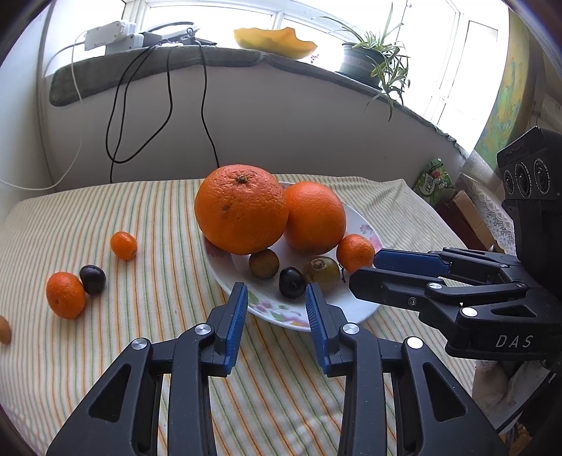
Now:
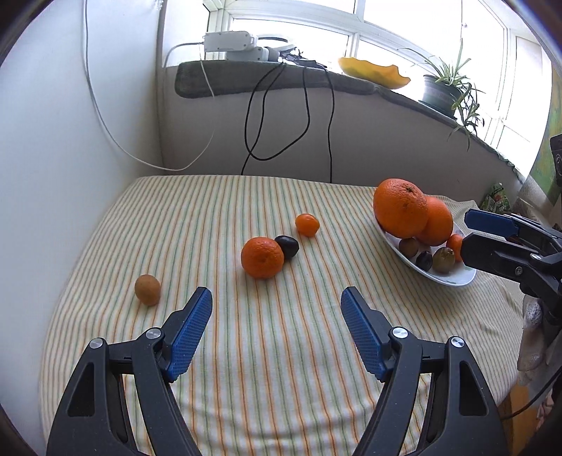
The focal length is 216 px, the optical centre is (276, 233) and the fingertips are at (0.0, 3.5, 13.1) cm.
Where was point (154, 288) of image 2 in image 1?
[4, 330]
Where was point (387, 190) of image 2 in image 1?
[203, 187]
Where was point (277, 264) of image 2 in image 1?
[72, 305]
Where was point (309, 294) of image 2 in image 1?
[111, 339]
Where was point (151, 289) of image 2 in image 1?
[3, 331]
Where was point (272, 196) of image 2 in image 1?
[107, 210]
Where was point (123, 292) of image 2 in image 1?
out of view
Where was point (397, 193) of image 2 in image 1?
[215, 189]
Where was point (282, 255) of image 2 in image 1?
[78, 293]
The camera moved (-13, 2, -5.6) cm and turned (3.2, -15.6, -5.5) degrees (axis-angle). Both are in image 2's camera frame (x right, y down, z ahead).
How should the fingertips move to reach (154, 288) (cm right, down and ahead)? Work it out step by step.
Match in image 1: (4, 330)
Lens distortion: too large to triangulate
Depth ≈ 16.0 cm
Right of the camera ≈ -10.6 cm
Down from the camera ≈ 4.8 cm
Offset = (right, down, depth) - fingertips = (-10.6, 4.8, 16.0) - (0.0, 3.5, 13.1) = (-10.6, 1.3, 2.9) cm
Between the fingers? no
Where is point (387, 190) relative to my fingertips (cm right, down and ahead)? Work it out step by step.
Match in image 1: (203, 187)
Lens distortion: too large to triangulate
Depth ≈ 21.5 cm
Right of the camera ≈ 12.3 cm
Down from the camera ≈ -4.7 cm
Offset = (right, down, depth) - fingertips = (12.3, -4.7, 21.5) - (0.0, 3.5, 13.1) = (12.3, -8.2, 8.4) cm
Between the fingers? no
